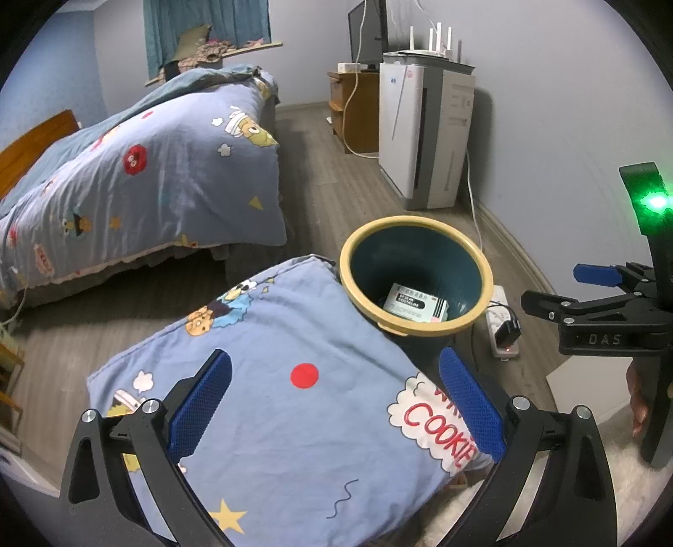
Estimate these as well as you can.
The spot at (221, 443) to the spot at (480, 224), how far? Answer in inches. approximately 40.9 in
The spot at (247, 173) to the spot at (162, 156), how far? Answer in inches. approximately 8.7 in
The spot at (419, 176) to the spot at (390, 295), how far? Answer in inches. approximately 21.6 in
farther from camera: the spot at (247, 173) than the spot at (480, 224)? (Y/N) N
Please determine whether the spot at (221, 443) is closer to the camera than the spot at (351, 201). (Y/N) Y
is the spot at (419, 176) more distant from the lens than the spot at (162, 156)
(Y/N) Y
